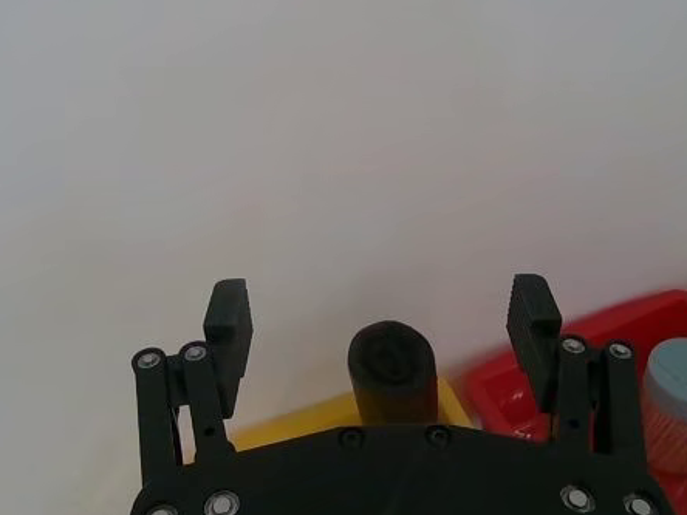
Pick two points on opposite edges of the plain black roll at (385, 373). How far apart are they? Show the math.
Actual span ≈ 4.1 cm
Edge pixels: (350, 376), (435, 371)
Span in the image = √((435 − 350)² + (376 − 371)²) = 85 px
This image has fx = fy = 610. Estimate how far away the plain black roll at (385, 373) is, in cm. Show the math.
Depth = focal length × actual span ÷ span in the image = 610 × 4.1 ÷ 85 = 29.4 cm
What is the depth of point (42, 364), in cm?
30.7
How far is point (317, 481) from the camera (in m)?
0.119
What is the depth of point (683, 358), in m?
0.372
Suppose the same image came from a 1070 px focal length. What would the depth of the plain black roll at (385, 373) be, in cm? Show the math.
Depth = focal length × actual span ÷ span in the image = 1070 × 4.1 ÷ 85 = 51.6 cm
